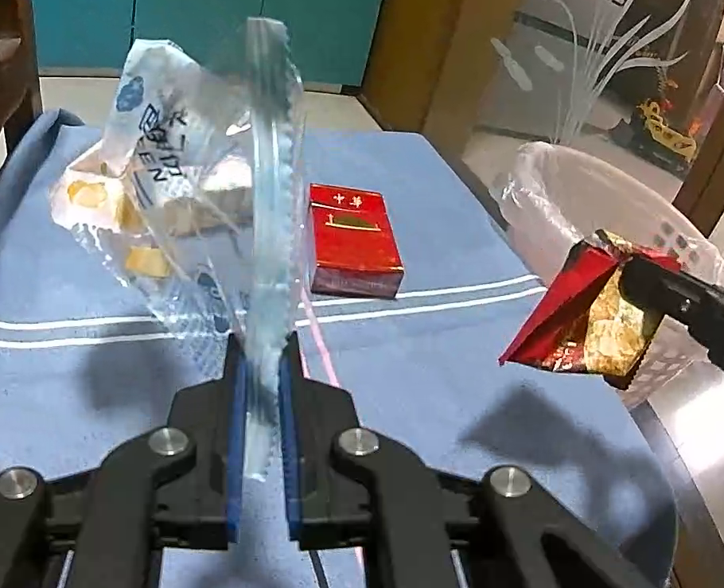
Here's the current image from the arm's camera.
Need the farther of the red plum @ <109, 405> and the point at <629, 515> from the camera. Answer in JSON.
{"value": null}

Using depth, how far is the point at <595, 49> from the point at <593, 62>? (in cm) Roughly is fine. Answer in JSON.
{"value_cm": 3}

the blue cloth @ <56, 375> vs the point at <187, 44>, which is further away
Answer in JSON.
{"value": "point at <187, 44>"}

